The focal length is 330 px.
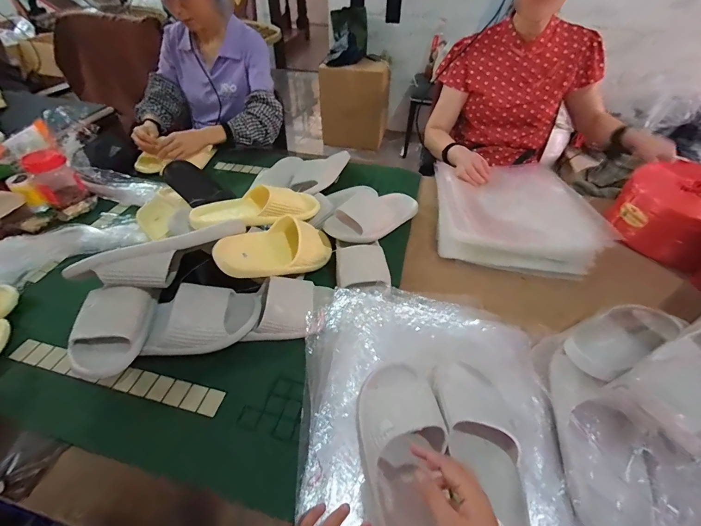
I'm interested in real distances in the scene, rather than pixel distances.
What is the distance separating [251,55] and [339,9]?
131.4 cm

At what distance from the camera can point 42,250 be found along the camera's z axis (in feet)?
2.343

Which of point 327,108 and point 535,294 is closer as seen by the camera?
point 535,294

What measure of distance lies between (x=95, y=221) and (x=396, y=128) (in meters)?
2.008

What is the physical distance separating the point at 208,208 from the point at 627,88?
2.363 meters

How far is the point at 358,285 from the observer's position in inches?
24.58

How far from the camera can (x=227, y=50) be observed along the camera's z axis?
103.0 cm

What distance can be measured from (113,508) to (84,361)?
0.656 ft

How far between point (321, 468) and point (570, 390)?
374 millimetres

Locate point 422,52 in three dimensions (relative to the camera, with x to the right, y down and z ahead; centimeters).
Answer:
(45.1, -131.1, 207.3)

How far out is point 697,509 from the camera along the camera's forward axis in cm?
35.8

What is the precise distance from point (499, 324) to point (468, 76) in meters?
0.794

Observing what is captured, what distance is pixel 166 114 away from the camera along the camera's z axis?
3.590 ft

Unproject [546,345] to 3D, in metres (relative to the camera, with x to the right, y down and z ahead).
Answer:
(0.305, 0.129, 0.518)

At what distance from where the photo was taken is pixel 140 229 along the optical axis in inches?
29.28

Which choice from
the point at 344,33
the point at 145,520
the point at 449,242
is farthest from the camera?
the point at 344,33

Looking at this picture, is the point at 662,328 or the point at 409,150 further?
the point at 409,150

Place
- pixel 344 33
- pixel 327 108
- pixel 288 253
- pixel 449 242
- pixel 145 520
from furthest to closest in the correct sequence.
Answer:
pixel 327 108 > pixel 344 33 > pixel 449 242 > pixel 288 253 > pixel 145 520

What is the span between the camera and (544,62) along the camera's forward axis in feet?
3.052

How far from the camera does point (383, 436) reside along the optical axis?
1.394 ft

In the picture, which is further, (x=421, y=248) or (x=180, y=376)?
(x=421, y=248)

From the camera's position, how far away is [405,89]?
7.271 ft

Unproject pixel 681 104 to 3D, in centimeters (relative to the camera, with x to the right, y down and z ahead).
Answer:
(166.4, -79.3, 167.1)
